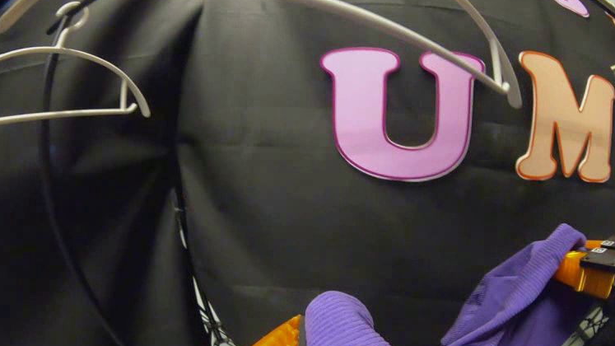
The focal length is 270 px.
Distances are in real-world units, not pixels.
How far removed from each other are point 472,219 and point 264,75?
523 mm

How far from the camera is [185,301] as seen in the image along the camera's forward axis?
0.553 m

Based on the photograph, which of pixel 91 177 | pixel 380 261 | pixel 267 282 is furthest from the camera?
pixel 267 282

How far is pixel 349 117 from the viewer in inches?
18.07

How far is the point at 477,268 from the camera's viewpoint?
41.4 centimetres

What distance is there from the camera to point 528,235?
0.376m

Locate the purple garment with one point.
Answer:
(510, 308)

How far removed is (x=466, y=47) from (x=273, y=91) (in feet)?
1.275

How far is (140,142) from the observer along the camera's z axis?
457mm

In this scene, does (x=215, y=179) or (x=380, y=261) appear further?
(x=215, y=179)

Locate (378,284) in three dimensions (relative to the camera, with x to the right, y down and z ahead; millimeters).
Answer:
(145, 256, 478)

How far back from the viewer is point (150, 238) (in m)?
0.494

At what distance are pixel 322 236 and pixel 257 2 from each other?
2.088 feet

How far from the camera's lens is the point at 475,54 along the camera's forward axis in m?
0.358

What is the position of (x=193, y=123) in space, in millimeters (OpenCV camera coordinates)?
(-254, -129, 546)

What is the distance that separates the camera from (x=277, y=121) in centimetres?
50.4

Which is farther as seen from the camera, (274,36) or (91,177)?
(274,36)

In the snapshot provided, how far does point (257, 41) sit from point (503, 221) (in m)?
0.660
